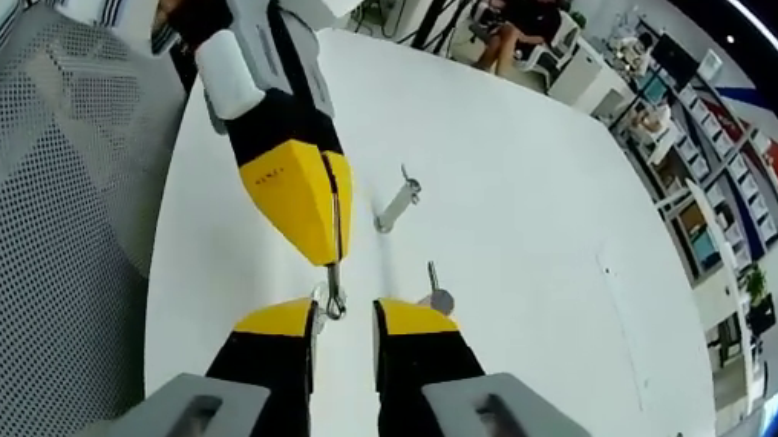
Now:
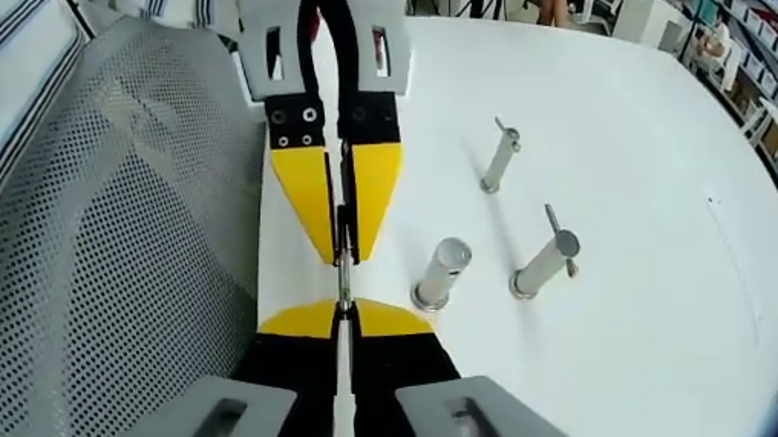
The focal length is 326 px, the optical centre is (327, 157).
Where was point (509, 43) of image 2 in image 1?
[443, 84]
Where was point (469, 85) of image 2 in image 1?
[389, 117]
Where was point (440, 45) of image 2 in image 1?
[372, 69]
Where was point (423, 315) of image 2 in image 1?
hidden
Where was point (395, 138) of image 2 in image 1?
moved
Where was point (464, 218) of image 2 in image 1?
[352, 252]
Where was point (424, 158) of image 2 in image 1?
hidden
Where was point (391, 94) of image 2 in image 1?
moved
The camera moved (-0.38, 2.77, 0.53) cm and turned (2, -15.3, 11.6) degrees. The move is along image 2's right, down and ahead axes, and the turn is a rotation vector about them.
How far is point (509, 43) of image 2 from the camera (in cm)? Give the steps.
Same point in image 1: (443, 84)
Lens distortion: too large to triangulate
Depth ≈ 45.9 cm
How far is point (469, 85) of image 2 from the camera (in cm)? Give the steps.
Same point in image 1: (389, 117)
Lens distortion: too large to triangulate
Depth ≈ 37.1 cm
